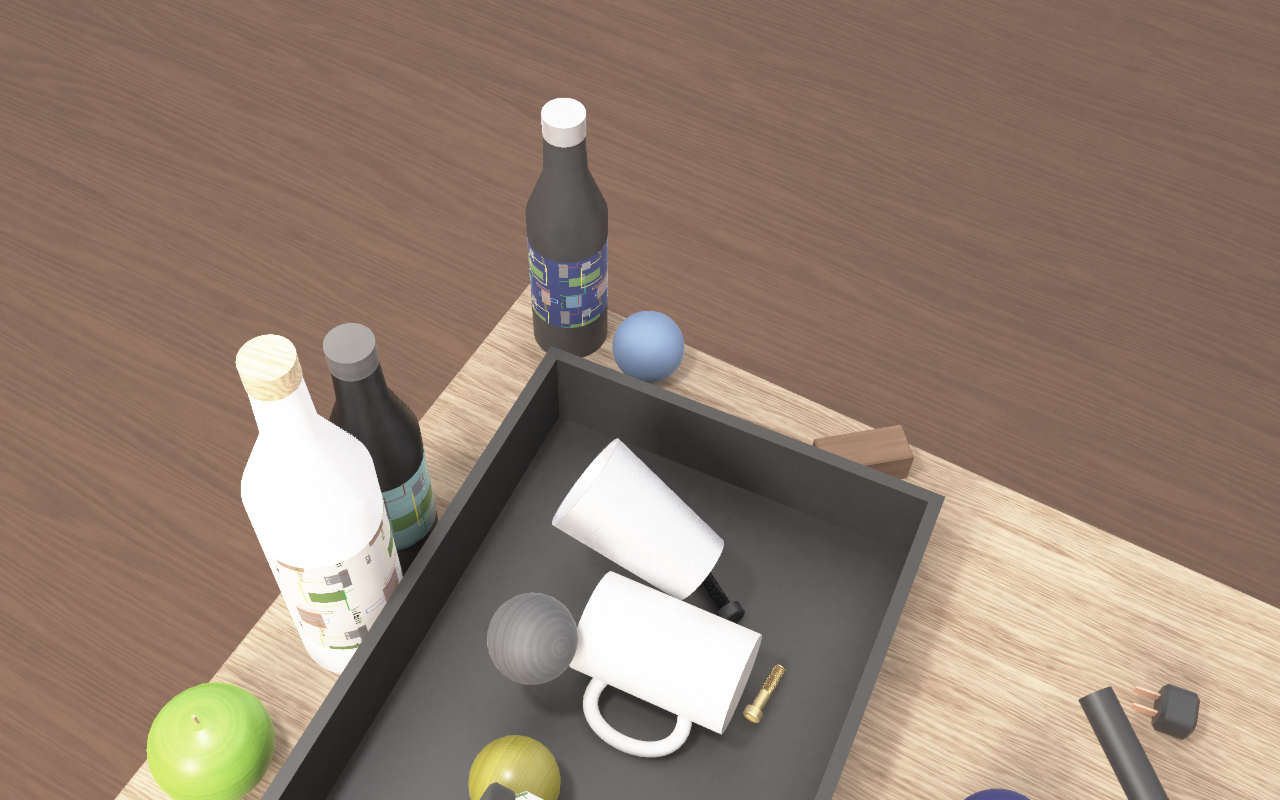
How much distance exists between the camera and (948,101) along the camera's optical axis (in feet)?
8.604

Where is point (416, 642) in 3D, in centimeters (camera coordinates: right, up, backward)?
(-15.1, -16.4, -87.7)

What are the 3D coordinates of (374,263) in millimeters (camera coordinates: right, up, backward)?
(-478, 246, -2332)

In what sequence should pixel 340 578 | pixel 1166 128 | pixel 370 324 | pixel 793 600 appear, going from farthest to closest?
pixel 1166 128 → pixel 370 324 → pixel 793 600 → pixel 340 578

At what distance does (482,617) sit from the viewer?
0.899 meters

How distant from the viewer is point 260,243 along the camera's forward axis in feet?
7.723

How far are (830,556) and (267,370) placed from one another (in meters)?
0.450

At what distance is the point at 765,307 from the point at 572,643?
1.549m

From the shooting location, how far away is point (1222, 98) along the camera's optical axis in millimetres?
2647

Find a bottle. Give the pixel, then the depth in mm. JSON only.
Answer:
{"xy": [382, 435], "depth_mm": 794}

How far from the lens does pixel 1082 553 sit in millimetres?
943

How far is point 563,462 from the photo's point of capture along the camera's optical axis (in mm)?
975

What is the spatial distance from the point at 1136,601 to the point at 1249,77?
2.147 metres

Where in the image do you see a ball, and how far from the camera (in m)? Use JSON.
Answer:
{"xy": [532, 638], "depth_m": 0.784}

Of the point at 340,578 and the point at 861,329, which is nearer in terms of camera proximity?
the point at 340,578

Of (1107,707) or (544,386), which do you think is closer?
(1107,707)

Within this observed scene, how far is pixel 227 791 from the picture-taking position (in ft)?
2.569

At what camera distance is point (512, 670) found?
790mm

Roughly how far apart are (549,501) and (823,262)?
1.496 meters
